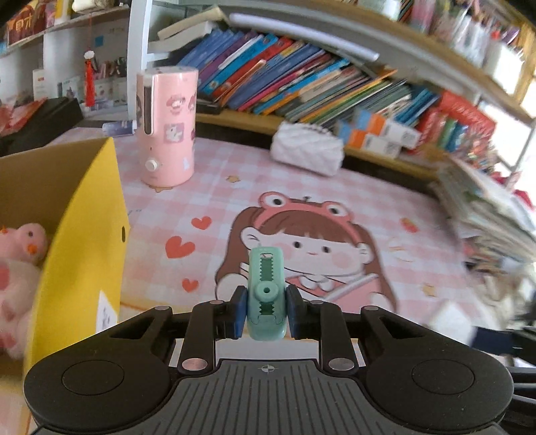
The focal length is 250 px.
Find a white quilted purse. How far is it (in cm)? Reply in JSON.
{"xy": [310, 147], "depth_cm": 40.0}
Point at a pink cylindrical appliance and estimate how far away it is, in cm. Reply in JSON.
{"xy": [166, 94], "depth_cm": 24.6}
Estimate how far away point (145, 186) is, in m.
0.328
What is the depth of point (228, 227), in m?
0.302
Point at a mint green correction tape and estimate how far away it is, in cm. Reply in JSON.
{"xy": [267, 310], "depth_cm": 12.3}
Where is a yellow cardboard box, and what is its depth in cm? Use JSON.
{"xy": [66, 187], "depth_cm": 19.7}
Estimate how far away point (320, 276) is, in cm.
27.1
